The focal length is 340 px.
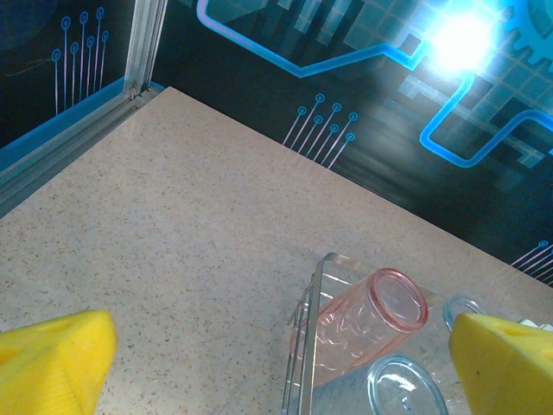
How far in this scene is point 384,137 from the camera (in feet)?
2.177

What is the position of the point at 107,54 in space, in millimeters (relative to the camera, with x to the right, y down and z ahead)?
(-282, -256, 557)

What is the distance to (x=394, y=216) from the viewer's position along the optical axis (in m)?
0.712

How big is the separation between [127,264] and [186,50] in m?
0.441

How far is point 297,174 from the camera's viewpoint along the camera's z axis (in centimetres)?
66.2

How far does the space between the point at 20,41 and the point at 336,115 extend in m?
0.494

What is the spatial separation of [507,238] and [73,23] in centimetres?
90.4

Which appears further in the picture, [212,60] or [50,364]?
[212,60]

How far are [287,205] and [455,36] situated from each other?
387 millimetres

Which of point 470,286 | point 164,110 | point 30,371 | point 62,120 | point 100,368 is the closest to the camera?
point 30,371

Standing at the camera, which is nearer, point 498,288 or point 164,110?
point 164,110

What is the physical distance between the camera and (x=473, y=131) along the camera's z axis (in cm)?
62.4

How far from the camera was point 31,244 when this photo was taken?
13.98 inches

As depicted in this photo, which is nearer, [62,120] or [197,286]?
[197,286]

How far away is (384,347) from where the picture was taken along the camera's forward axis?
0.294 meters

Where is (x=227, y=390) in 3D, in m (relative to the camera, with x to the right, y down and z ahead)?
(-0.050, 0.187, 0.342)

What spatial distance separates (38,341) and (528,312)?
860mm

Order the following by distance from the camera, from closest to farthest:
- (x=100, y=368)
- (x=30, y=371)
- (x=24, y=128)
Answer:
(x=30, y=371)
(x=100, y=368)
(x=24, y=128)

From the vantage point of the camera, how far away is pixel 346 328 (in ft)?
1.021

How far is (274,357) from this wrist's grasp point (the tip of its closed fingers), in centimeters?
32.5

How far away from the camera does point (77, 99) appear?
53.8 centimetres

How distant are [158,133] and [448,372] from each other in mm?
581

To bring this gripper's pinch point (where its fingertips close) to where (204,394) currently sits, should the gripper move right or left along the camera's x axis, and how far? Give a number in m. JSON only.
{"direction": "left", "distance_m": 0.072}

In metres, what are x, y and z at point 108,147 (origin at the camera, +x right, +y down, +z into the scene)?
(-0.249, -0.088, 0.496)

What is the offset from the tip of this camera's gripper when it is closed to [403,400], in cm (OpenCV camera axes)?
(8.7, 10.0, 13.8)

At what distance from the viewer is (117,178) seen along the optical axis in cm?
46.4

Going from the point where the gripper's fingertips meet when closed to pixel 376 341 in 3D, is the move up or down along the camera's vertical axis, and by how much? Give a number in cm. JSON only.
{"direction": "down", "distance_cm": 8.3}
